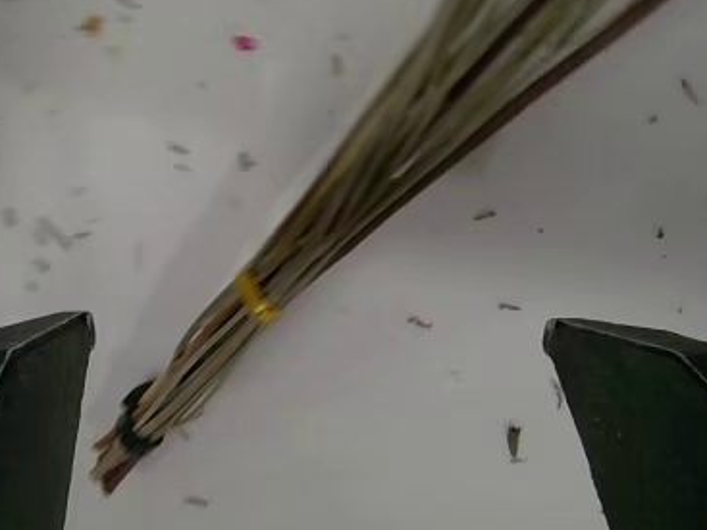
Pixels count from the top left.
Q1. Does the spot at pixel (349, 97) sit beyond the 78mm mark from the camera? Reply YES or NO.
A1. YES

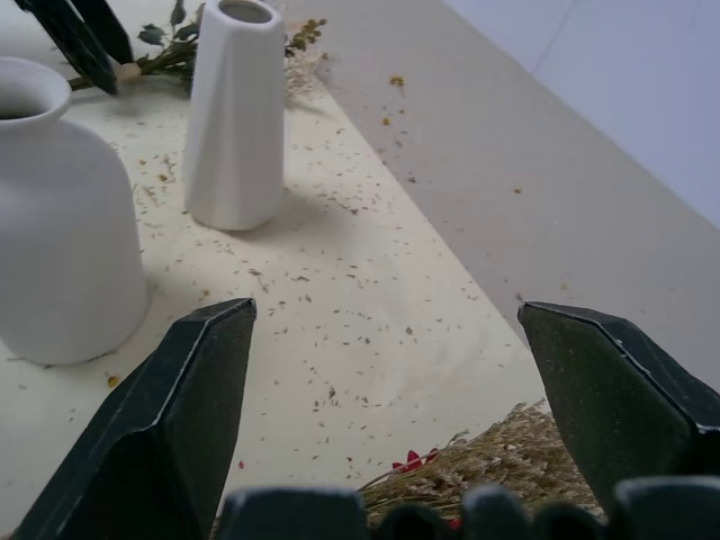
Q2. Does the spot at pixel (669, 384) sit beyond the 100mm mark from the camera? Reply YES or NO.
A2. NO

